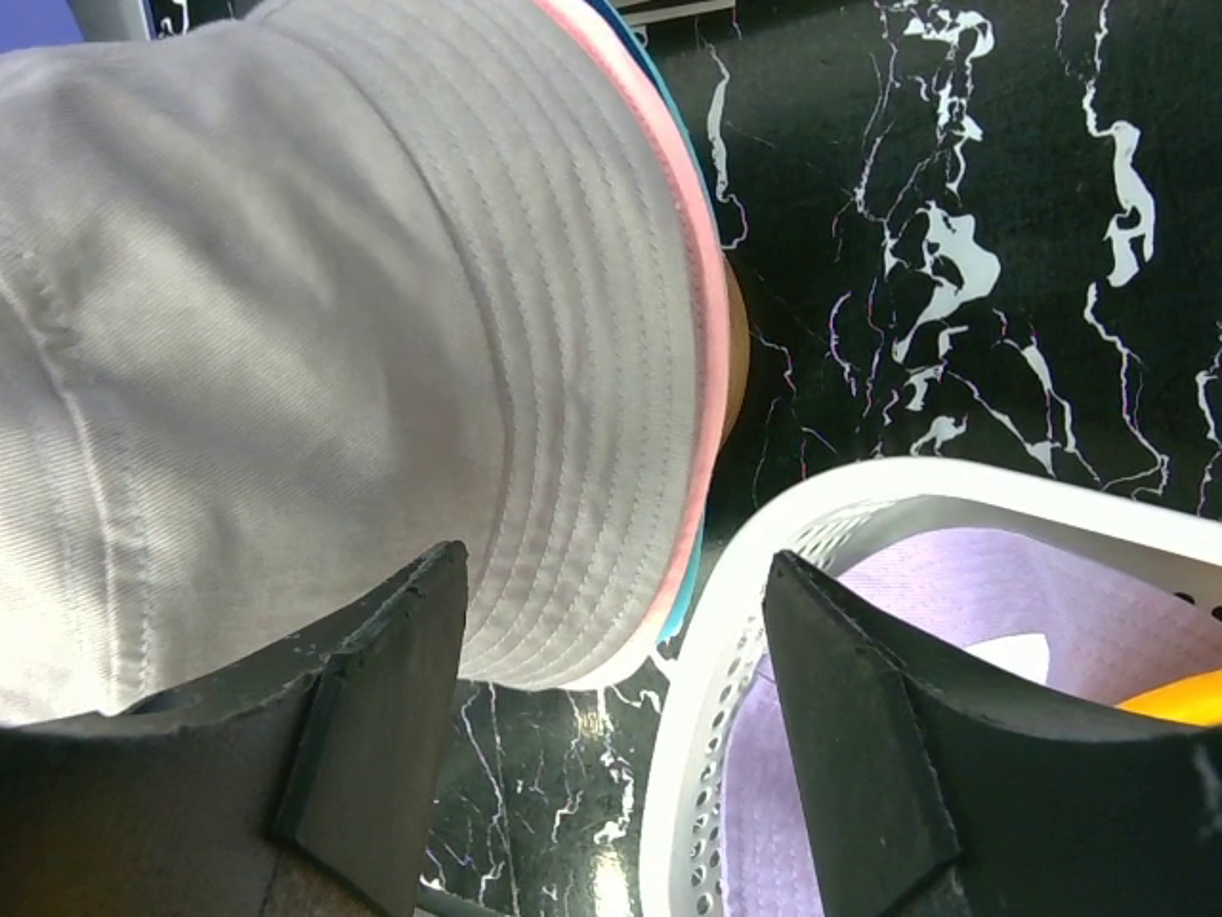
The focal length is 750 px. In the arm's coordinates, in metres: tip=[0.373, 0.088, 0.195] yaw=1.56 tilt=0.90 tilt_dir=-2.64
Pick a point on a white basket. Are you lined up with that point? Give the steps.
White basket: at (846, 514)
Where the gripper would land if lowered straight down: (776, 498)
Offset right in the picture ~ 0.015 m
Offset up in the picture ~ -0.007 m
Picture right, in the arm's axes = (cos(yaw), sin(yaw)) = (cos(1.56), sin(1.56)) = (0.011, 1.000)
Picture up, in the arm's axes = (-sin(yaw), cos(yaw)) = (-1.000, 0.011)
Move = offset right * picture right + offset up * picture up = 0.015 * (0.011, 1.000) + (-0.007) * (-1.000, 0.011) = (0.007, 0.015) m
Goal = tip + move = (0.373, 0.088) + (0.007, 0.015) = (0.380, 0.103) m
Distance to move = sqrt(0.007**2 + 0.015**2) = 0.017 m
Lined up (within 0.02 m)? 0.017 < 0.02, so yes
